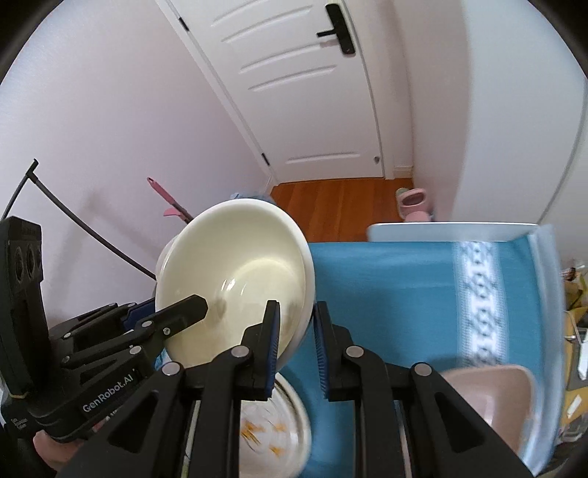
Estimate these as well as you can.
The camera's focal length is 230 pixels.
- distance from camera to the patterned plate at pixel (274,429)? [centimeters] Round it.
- Approximately 18 centimeters
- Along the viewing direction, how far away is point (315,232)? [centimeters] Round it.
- Approximately 119 centimeters
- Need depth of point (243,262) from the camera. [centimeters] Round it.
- Approximately 14 centimeters
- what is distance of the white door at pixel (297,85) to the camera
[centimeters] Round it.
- Approximately 86 centimeters
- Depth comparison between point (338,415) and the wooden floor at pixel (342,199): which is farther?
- The wooden floor at pixel (342,199)
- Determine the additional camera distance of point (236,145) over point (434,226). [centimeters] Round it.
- Approximately 91 centimeters
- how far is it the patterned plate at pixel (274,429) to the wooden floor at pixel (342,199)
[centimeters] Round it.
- Approximately 121 centimeters
